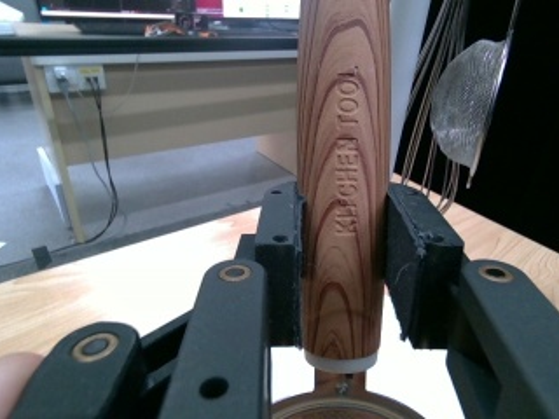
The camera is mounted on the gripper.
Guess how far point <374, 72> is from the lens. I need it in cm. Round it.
8 cm
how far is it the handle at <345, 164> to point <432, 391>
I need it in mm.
295 mm
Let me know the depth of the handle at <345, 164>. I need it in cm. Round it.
8 cm
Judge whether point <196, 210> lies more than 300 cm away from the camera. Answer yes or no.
No
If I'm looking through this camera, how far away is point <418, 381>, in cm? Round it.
31 cm
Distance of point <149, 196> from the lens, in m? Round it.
1.93 m
